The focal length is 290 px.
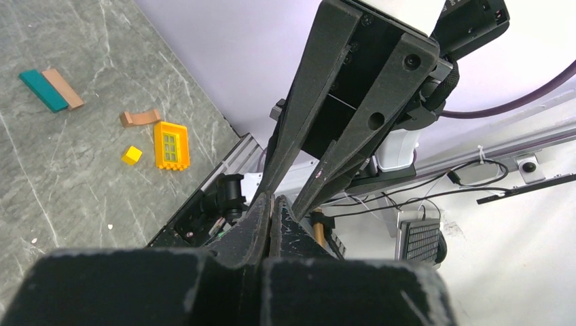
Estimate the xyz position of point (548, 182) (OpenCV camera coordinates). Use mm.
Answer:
(470, 31, 522)

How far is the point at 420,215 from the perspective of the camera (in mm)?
760

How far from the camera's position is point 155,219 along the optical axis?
1.945 feet

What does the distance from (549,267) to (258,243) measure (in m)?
1.350

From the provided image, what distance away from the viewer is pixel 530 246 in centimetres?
98.4

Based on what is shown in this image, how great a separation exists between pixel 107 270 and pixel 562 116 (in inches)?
36.43

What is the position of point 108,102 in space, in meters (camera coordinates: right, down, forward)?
(-0.366, -0.127, 0.594)

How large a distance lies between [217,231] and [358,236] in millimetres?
674

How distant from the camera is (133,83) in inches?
25.73

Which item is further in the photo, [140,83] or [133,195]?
[140,83]

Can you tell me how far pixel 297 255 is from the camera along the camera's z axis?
0.076 m

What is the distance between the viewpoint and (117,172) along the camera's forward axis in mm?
566

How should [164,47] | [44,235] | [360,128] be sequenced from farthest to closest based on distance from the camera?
[164,47], [44,235], [360,128]

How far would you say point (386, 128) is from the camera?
16.2cm

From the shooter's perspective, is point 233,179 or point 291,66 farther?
point 291,66

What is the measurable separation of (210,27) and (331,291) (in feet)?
2.702

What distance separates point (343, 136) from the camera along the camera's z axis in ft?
0.513

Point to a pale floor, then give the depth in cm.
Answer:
[503, 272], 108.9 cm
